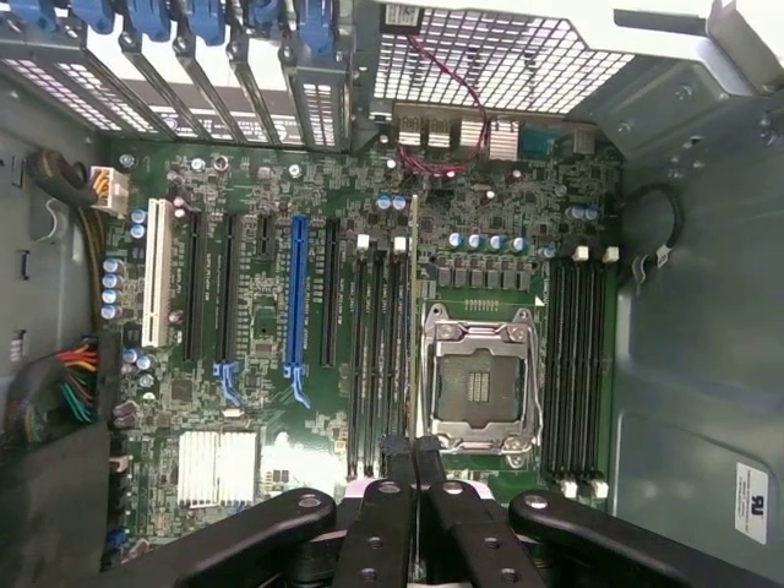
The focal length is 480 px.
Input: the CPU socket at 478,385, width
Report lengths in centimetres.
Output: 7.6 centimetres.
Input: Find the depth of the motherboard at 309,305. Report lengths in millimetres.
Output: 300 millimetres.
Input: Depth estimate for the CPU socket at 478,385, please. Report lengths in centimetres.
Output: 30.7 centimetres.
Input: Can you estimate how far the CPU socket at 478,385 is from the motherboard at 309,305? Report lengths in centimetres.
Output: 11.8 centimetres.
